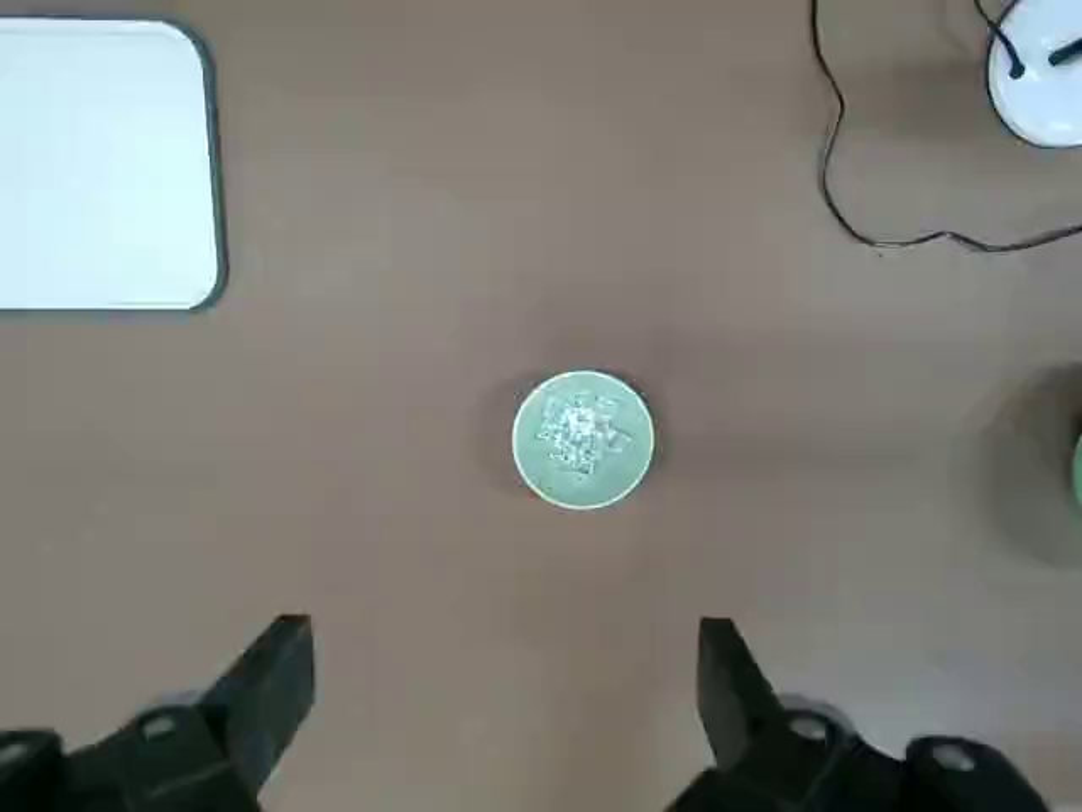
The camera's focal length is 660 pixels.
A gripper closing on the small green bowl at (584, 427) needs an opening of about 0.12 meters.
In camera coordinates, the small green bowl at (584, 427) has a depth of 0.57 meters.
